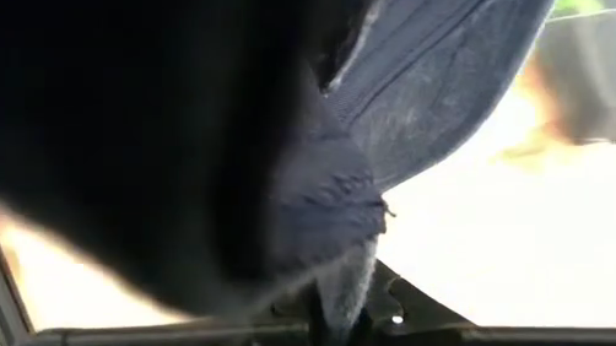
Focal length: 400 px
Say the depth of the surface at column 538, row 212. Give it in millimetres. 496mm
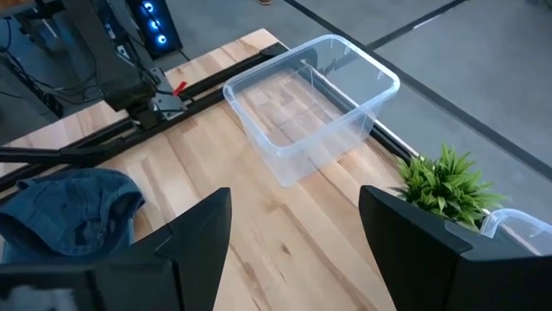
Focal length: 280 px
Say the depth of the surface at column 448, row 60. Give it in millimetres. 1917mm
